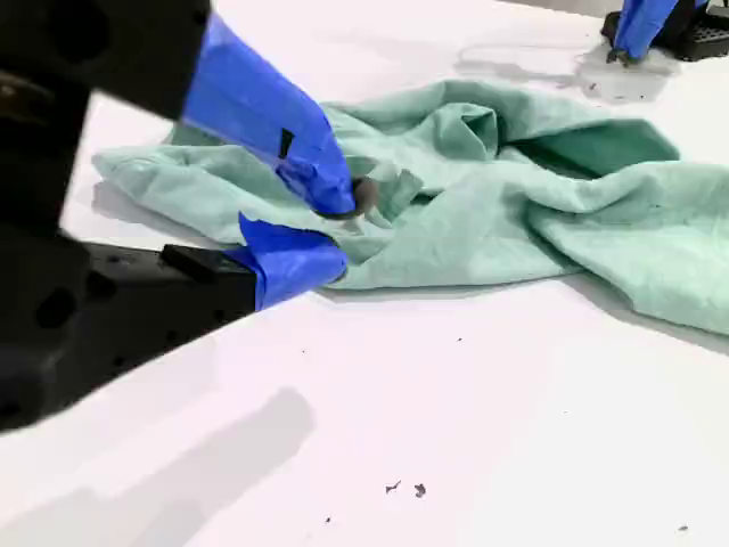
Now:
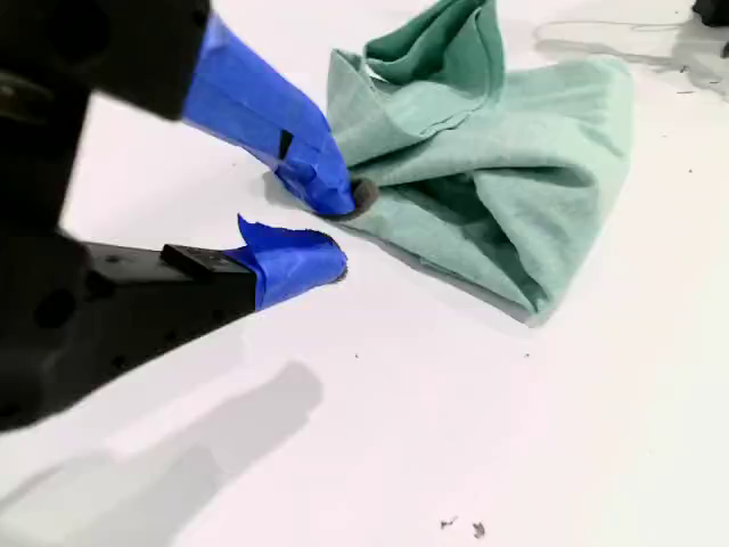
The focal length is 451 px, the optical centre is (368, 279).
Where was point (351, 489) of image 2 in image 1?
[300, 466]
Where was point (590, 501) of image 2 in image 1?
[517, 456]
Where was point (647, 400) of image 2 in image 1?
[563, 366]
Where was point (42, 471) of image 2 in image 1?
out of view
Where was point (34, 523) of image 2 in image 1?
out of view
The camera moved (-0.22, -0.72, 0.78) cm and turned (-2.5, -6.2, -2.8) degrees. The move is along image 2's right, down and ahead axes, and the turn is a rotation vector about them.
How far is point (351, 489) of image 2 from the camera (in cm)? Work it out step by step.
Match in image 1: (300, 466)
Lens distortion: small
With the camera's turn undone = (300, 466) rotated by (2.5, 6.2, 2.8) degrees = (342, 439)
Parallax in y = 439 − 489 = -50 px
Pixels from centre = 439 − 279 = 160 px
Depth = (focal length × move down − pixels from centre × move ahead) / parallax = (451 × (-0.72) − 160 × 0.78) / (-50) = (-324.72 − 124.8) / (-50) = -449.52 / (-50) = 9.0 cm
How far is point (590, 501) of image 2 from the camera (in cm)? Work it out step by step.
Match in image 1: (517, 456)
Lens distortion: small
With the camera's turn undone = (517, 456) rotated by (2.5, 6.2, 2.8) degrees = (562, 449)
Parallax in y = 449 − 501 = -52 px
Pixels from centre = 449 − 279 = 170 px
Depth = (focal length × move down − pixels from centre × move ahead) / parallax = (451 × (-0.72) − 170 × 0.78) / (-52) = (-324.72 − 132.6) / (-52) = -457.32 / (-52) = 8.8 cm
